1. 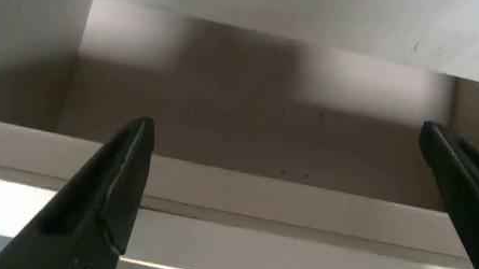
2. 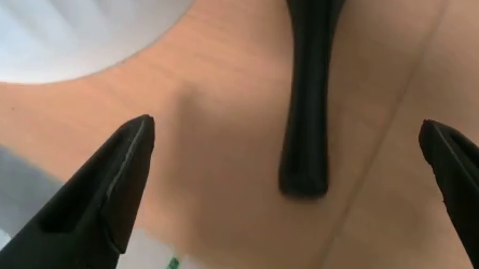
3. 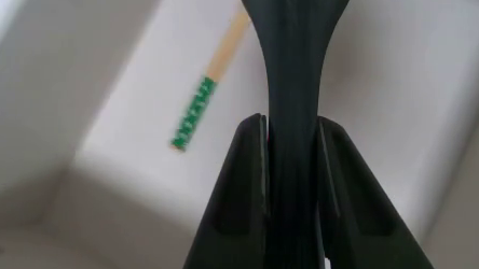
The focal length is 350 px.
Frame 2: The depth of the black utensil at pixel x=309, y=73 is 0.175 meters.
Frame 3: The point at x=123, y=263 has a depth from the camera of 0.327 meters.
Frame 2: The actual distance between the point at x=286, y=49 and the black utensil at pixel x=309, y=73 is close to 0.031 meters.
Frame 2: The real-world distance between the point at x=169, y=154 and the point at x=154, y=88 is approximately 0.037 meters.
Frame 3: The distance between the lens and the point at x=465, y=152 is 0.292 meters.
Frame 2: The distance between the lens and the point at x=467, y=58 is 0.203 meters.
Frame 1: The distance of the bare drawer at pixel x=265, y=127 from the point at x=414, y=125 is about 0.140 meters.
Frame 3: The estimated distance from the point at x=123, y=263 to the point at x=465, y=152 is 0.319 meters.
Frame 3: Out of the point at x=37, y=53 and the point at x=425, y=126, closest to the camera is the point at x=37, y=53.
